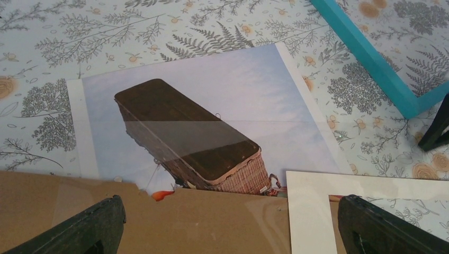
Which way, up or down in its own camera frame, should the end effector shift to point directly at the floral cloth near (70, 39)?
A) down
B) up
Answer: B) up
Is the floral cloth near (70, 39) to your left, gripper-wise?
A) No
B) Yes
Answer: B) Yes
If we only count the gripper's forward direction, how far is the floral cloth near (70, 39) from the fingertips?
A) 18 inches
B) 71 inches
C) 9 inches
D) 36 inches
Answer: C) 9 inches
